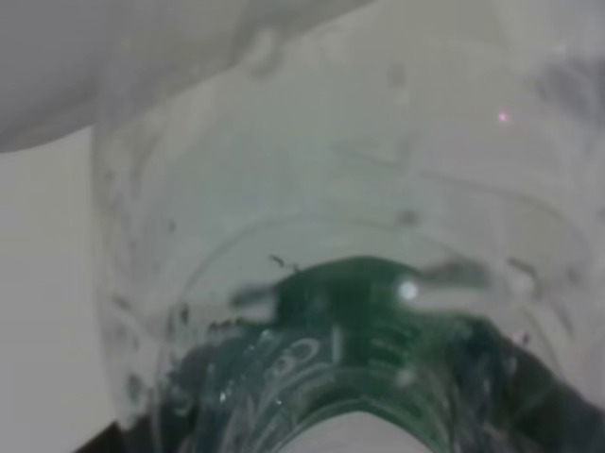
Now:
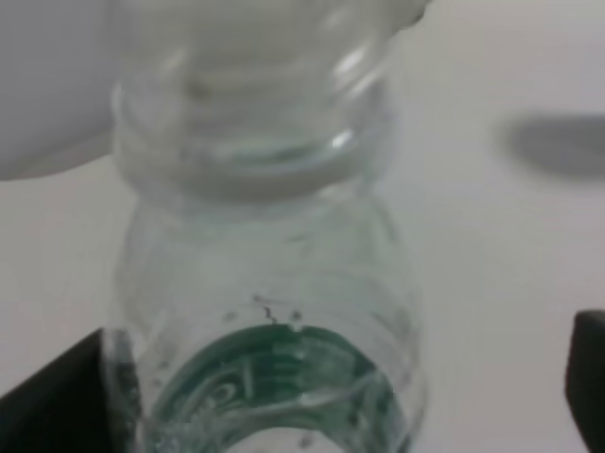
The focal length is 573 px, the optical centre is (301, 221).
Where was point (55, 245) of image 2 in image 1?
[68, 210]
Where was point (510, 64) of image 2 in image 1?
out of view
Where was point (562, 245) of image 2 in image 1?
out of view
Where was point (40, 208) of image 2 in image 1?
[47, 171]
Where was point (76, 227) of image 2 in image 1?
[90, 190]
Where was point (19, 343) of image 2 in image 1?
[36, 317]
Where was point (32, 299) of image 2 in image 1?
[47, 269]
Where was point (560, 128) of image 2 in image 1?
out of view
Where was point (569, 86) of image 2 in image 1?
out of view
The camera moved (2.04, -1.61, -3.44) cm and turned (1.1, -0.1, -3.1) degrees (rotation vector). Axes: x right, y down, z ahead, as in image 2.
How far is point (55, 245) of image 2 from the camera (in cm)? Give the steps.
Same point in image 1: (68, 210)
Lens distortion: small
Without the rotation = (68, 210) rotated by (-1.1, 0.1, 3.1) degrees = (70, 208)
Disparity in y = 208 - 245 = -37 px
Pixels from centre = 208 - 221 = -13 px
Depth = (focal length · move down - pixels from centre · move ahead) / disparity = (573 · (-1.61) - (-13) · (-3.44)) / (-37) = (-922.53 - 44.72) / (-37) = -967.25 / (-37) = 26.1 cm
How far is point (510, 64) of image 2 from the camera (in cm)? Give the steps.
Same point in image 1: out of view, so can't triangulate
Depth ≈ 41.5 cm
